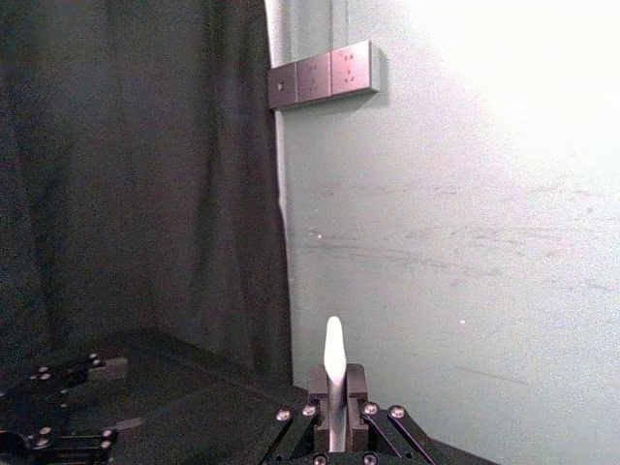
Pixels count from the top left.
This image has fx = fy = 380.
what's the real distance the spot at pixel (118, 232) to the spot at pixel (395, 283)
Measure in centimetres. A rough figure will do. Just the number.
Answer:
57
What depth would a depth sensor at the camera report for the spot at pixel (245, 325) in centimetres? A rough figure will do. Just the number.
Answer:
91
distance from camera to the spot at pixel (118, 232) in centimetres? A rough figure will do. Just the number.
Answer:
76
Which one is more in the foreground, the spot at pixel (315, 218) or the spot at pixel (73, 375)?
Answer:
spot at pixel (73, 375)
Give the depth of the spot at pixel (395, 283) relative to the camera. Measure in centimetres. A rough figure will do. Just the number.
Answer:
77
